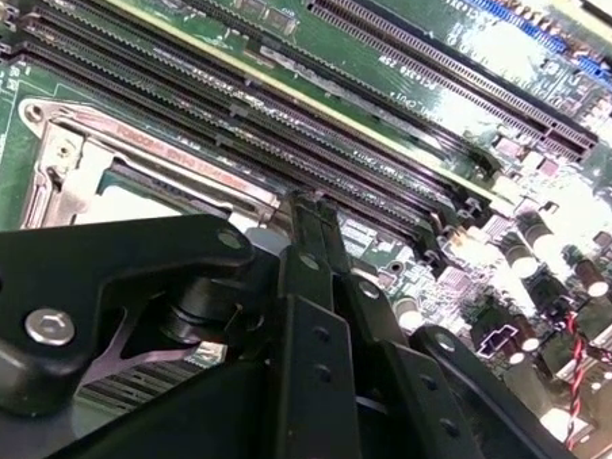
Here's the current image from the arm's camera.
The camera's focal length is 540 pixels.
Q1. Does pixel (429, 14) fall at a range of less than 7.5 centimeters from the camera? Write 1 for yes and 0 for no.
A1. 0

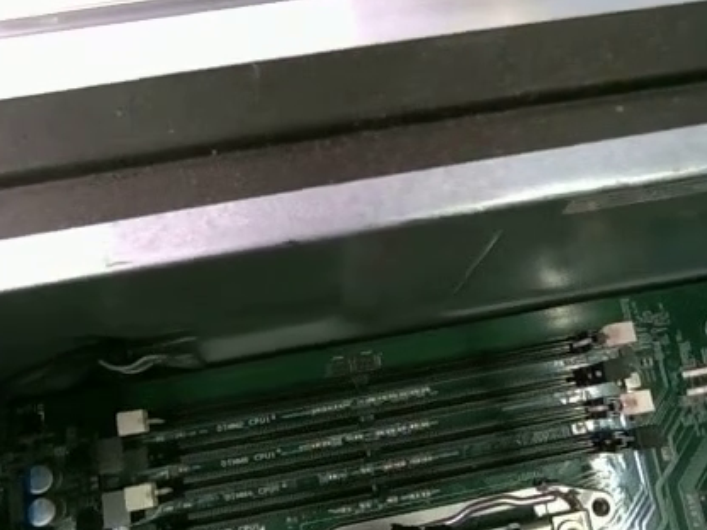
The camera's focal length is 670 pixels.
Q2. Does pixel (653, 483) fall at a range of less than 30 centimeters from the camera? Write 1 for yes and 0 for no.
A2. 1

